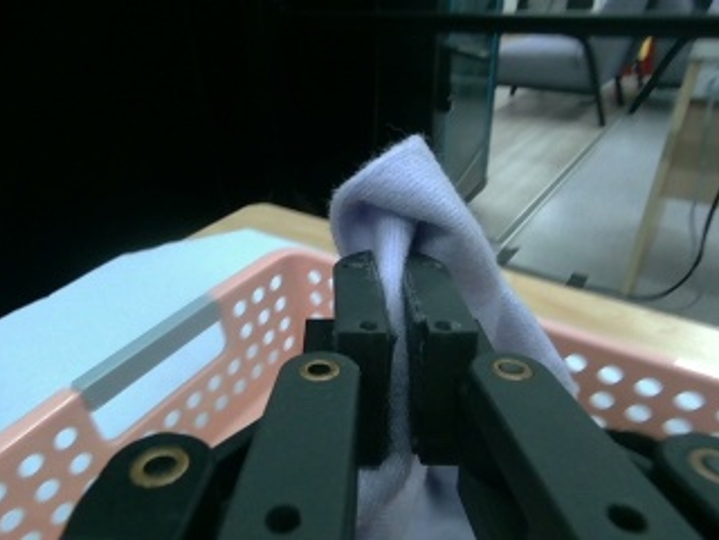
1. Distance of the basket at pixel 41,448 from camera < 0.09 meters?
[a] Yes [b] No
[b] No
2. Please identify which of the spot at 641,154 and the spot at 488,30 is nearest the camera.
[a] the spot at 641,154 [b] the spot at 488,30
[b] the spot at 488,30
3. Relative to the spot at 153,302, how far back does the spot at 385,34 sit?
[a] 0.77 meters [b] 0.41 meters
[a] 0.77 meters
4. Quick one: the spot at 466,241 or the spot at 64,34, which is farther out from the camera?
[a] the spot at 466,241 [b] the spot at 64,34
[b] the spot at 64,34
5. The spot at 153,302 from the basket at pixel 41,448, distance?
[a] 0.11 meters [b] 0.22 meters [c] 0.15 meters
[b] 0.22 meters
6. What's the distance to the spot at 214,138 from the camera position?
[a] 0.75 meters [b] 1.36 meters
[b] 1.36 meters
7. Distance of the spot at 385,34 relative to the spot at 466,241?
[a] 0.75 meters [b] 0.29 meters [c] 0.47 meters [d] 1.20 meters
[d] 1.20 meters
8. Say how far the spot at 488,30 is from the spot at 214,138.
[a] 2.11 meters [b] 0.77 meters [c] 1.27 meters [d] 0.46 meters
[b] 0.77 meters
